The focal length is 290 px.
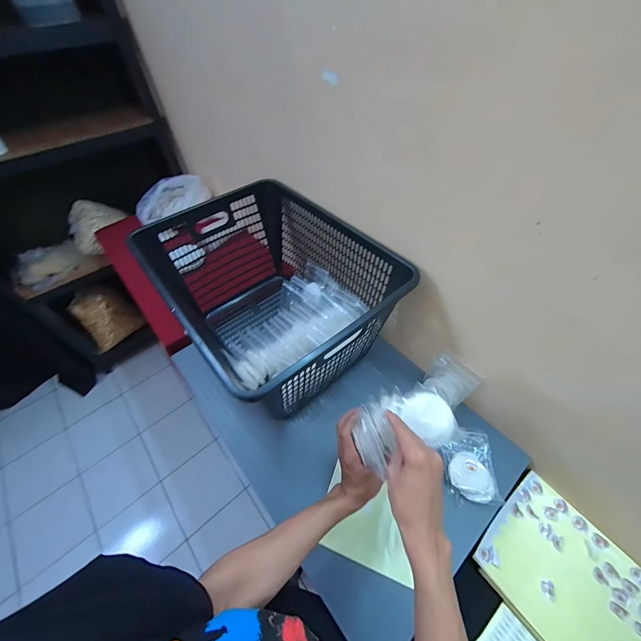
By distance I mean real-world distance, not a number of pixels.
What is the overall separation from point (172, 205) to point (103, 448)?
1.365 m

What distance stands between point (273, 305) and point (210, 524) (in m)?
1.120

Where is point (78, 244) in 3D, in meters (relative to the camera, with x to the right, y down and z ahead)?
(-1.203, -0.375, 1.436)

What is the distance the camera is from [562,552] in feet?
1.895

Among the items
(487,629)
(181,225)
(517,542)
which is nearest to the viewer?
(487,629)

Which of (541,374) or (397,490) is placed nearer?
(397,490)

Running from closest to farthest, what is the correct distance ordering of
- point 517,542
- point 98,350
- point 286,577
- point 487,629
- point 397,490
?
1. point 397,490
2. point 286,577
3. point 487,629
4. point 517,542
5. point 98,350

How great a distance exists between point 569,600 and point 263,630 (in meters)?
0.616

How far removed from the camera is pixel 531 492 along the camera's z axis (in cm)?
63.6

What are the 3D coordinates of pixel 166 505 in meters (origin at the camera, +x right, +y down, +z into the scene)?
(-0.765, 0.917, 1.436)

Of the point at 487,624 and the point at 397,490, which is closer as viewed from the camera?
the point at 397,490

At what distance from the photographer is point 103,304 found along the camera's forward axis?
161.0 cm

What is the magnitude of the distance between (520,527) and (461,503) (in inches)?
6.01

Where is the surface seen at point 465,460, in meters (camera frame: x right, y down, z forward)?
(0.303, 0.293, 0.605)

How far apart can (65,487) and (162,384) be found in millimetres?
650

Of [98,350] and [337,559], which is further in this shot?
[98,350]

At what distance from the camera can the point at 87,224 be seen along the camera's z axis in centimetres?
138.3

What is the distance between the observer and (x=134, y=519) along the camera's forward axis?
4.570ft

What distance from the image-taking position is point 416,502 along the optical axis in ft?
1.157

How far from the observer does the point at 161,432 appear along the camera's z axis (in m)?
1.677

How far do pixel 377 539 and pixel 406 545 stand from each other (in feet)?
0.836

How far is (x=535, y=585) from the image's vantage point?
554mm

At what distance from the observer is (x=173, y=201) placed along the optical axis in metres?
1.286
